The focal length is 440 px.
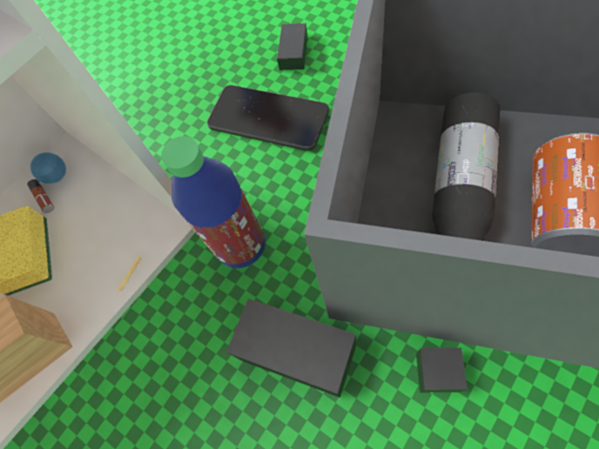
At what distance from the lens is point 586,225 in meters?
0.387

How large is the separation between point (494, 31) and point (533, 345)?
0.304m

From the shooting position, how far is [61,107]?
44.7 cm

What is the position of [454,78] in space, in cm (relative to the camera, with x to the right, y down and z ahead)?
(17.8, -16.6, 50.7)

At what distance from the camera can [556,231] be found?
400 millimetres

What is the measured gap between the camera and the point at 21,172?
580 millimetres

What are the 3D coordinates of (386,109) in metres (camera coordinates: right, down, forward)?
(0.110, -0.146, 0.560)

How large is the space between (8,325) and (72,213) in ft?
0.572

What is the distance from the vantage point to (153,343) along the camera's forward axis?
471mm

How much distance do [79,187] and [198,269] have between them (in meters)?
0.201

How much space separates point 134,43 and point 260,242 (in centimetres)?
41.0

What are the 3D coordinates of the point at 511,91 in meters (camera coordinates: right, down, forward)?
(0.242, -0.151, 0.507)

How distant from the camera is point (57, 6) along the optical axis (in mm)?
739

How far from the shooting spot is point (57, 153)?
0.588 m

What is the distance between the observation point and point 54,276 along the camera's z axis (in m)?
0.509

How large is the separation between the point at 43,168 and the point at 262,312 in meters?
0.340

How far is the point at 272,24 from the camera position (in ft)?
2.147

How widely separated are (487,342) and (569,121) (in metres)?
0.293
